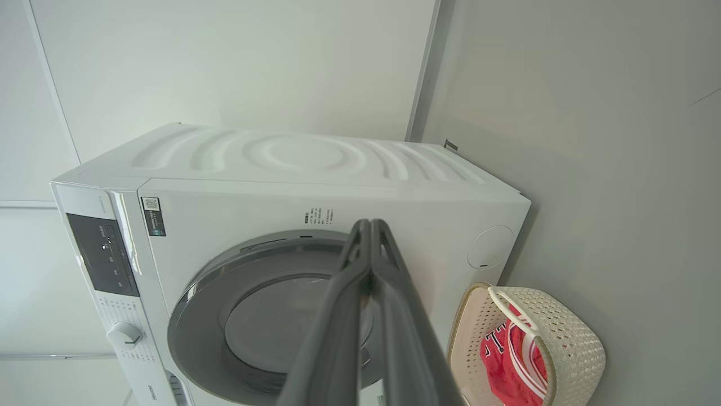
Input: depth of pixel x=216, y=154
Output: 545 millimeters
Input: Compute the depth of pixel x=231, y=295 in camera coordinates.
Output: 457 millimeters
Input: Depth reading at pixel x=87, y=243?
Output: 414 millimeters
